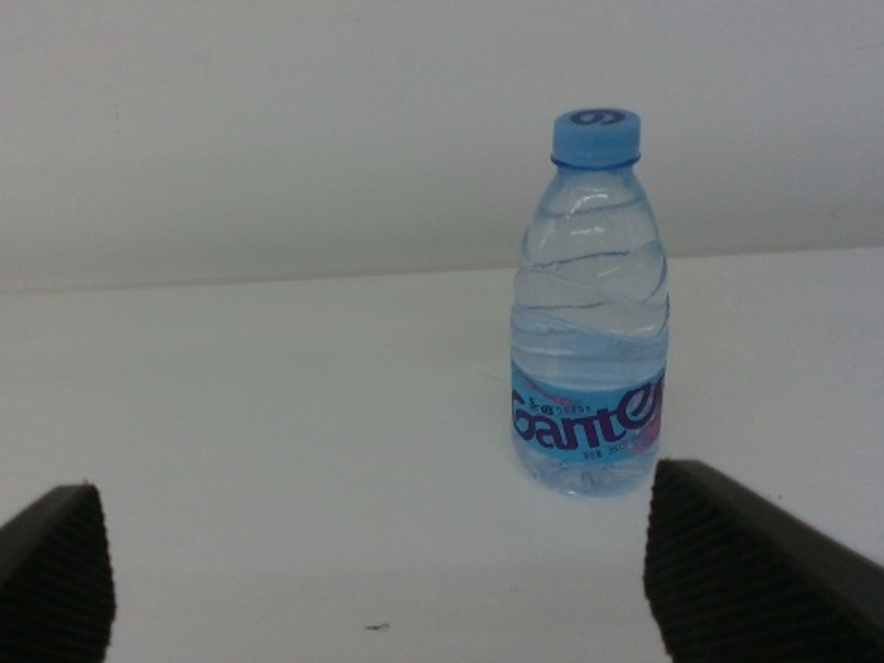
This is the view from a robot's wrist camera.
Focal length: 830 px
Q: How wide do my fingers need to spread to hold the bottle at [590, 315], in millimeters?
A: around 60 millimeters
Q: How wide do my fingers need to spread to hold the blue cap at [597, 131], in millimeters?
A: around 30 millimeters
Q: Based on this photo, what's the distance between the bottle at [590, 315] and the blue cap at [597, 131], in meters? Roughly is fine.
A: around 0.07 meters
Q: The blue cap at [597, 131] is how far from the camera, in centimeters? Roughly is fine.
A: around 31 centimeters
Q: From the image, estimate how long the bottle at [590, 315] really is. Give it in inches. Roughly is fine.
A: around 6 inches
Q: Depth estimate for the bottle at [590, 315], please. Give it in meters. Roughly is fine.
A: around 0.33 meters
